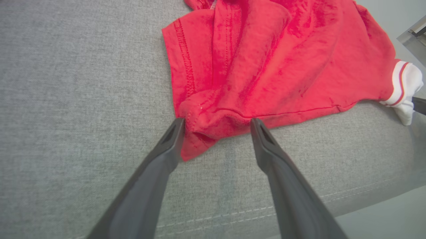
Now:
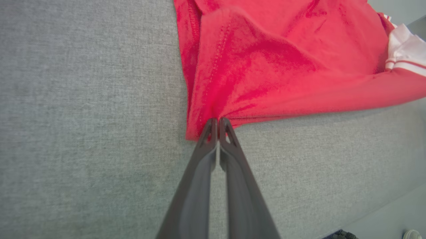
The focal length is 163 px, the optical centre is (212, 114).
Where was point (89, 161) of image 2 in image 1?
[77, 72]
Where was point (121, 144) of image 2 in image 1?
[107, 64]
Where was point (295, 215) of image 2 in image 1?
hidden
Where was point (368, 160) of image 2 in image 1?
[359, 118]
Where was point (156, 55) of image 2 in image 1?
[144, 14]
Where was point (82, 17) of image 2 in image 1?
out of view
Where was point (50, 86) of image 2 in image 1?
[59, 23]
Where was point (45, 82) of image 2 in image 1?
[56, 20]
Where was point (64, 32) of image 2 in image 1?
out of view
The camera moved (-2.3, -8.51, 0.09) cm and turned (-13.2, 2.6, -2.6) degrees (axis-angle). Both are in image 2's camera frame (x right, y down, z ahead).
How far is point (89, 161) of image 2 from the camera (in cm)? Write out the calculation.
Match in image 1: (77, 72)
Lens distortion: small
Corrected for the turn = (77, 72) rotated by (13.2, -2.6, 2.6) degrees = (53, 18)
Shift in y = 18 - 161 = -143 px
Pixels from centre = 18 - 114 = -96 px
Depth = (focal length · move down - pixels from centre · move ahead) / shift = (163 · (-8.51) - (-96) · 0.09) / (-143) = (-1387.13 - (-8.64)) / (-143) = -1378.49 / (-143) = 9.6 cm
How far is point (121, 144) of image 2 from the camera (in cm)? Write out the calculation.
Match in image 1: (107, 64)
Lens distortion: small
Corrected for the turn = (107, 64) rotated by (13.2, -2.6, 2.6) degrees = (87, 10)
Shift in y = 10 - 144 = -134 px
Pixels from centre = 10 - 114 = -104 px
Depth = (focal length · move down - pixels from centre · move ahead) / shift = (163 · (-8.51) - (-104) · 0.09) / (-134) = (-1387.13 - (-9.36)) / (-134) = -1377.77 / (-134) = 10.3 cm
